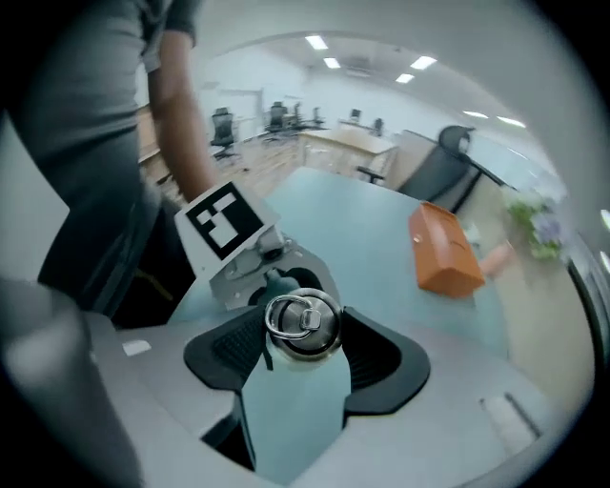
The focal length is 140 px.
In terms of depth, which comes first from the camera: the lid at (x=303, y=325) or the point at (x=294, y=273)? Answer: The closer one is the lid at (x=303, y=325).
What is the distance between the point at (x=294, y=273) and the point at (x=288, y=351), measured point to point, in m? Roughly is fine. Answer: The distance is about 0.09 metres.
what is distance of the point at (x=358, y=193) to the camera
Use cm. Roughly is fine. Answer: It's roughly 50 centimetres from the lens.
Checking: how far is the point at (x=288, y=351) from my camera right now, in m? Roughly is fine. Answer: Maybe 0.08 metres.
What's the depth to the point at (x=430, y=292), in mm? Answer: About 251 millimetres from the camera.
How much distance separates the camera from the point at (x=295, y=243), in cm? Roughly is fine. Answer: About 17 centimetres.
